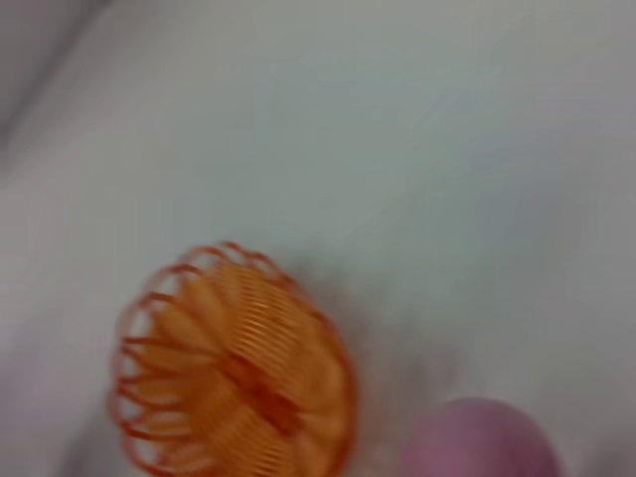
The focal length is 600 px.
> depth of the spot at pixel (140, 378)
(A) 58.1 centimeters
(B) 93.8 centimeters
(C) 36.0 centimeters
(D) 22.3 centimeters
C
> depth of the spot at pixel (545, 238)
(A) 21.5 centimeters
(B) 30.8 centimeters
B
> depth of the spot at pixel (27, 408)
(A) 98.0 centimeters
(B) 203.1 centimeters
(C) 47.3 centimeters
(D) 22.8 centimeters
C
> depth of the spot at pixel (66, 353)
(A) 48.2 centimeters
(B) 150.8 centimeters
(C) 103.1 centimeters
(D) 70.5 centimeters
A
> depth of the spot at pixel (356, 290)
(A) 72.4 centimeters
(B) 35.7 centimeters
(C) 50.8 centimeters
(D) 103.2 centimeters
B
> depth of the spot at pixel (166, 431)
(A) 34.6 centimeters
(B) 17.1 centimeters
A
